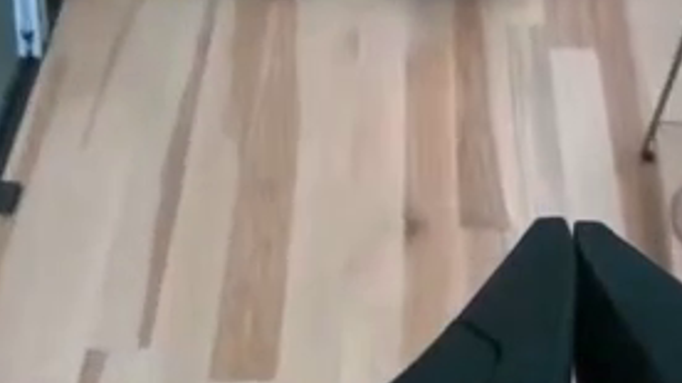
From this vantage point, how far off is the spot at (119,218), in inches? It's roughly 26.6 in from the lens.
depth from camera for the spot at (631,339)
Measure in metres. The camera is 0.068 m from the spot at (631,339).
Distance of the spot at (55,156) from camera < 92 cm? yes
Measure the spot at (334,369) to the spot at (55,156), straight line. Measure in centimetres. Close to 30.1 cm.
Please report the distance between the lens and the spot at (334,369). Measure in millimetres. 592 mm.
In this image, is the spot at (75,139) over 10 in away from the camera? yes
